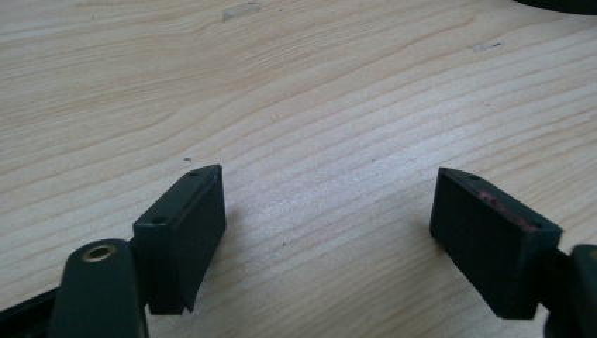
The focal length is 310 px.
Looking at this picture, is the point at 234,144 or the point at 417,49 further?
the point at 417,49

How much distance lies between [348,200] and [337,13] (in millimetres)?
107

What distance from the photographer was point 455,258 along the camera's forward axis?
0.081 metres

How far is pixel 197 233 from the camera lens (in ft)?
0.237

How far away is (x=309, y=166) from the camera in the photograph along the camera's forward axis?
118 mm

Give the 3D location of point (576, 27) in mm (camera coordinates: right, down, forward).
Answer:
(145, -73, 157)

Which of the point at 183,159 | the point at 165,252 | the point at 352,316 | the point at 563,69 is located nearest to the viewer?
the point at 165,252

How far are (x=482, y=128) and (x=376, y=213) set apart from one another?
2.41 inches

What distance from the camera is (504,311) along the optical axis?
0.066 metres

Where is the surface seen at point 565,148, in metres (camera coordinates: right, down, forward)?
(0.108, -0.008, 0.122)

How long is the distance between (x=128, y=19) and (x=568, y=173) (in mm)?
213

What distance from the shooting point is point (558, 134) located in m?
0.125

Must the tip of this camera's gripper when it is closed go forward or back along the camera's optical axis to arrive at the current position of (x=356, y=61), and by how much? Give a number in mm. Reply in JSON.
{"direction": "forward", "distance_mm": 32}

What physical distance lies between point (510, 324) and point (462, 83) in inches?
3.95

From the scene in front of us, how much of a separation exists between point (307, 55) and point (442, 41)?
69 mm

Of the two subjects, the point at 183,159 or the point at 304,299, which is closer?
the point at 304,299

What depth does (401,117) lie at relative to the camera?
0.129 metres

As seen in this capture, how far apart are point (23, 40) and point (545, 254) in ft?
0.727

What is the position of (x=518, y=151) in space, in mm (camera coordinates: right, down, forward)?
(89, -7, 121)

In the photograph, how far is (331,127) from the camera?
0.415 ft

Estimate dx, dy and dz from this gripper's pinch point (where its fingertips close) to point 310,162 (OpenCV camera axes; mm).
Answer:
(-6, -9, 6)

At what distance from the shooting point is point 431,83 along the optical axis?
0.454ft

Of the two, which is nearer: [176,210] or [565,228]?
[176,210]

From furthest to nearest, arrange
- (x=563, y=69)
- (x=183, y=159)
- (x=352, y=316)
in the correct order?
(x=563, y=69) → (x=183, y=159) → (x=352, y=316)

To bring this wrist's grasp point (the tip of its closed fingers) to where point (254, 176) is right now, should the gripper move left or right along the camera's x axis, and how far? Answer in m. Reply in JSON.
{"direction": "left", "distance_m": 0.027}

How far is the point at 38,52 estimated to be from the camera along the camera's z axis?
146 millimetres

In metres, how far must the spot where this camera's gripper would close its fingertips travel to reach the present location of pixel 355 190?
0.011
